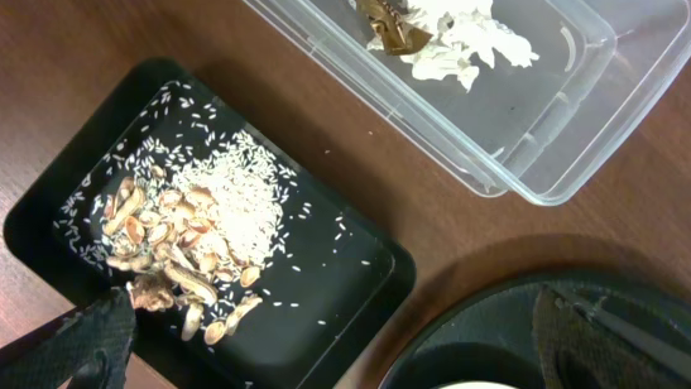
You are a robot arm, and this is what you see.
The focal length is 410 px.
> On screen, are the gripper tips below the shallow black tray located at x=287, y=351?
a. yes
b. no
b
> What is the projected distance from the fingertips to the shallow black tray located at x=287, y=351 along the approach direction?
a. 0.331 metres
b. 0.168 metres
b
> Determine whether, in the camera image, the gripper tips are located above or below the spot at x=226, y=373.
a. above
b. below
a
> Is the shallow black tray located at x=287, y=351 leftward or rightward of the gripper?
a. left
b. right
a
